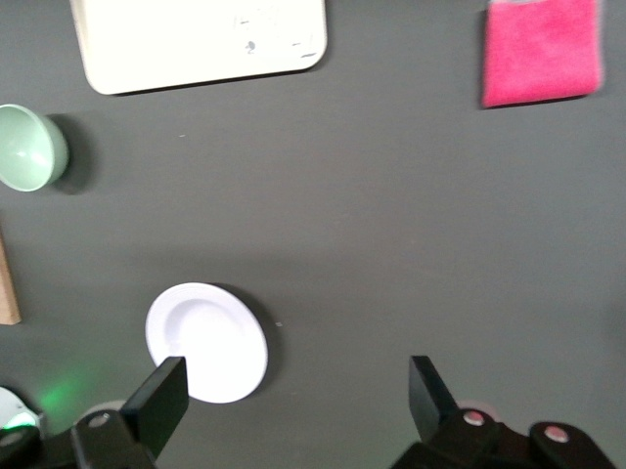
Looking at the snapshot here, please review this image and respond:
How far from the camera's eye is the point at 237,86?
538 mm

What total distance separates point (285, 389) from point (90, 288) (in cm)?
41.3

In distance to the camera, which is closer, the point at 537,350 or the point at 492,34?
the point at 492,34

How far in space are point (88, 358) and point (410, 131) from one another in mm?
749

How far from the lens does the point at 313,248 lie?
1.888ft

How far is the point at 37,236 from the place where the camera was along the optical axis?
2.334ft

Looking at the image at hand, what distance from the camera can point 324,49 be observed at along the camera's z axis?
49.5 cm

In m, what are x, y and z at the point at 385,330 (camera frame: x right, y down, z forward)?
(0.107, 0.146, 0.580)

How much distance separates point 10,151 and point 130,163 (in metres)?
0.21

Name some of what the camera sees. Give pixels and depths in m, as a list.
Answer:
- plate (207, 342): 0.657 m

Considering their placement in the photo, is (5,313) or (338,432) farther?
(5,313)

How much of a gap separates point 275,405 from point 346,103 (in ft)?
1.71

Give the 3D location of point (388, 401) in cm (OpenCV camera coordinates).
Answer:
(11.7, 26.7, 60.9)

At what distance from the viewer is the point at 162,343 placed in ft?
2.17

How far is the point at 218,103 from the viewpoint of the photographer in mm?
552

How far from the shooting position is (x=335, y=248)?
56.7 centimetres

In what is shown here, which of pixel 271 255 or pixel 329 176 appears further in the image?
pixel 271 255

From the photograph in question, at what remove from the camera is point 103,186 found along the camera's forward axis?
64.3 cm
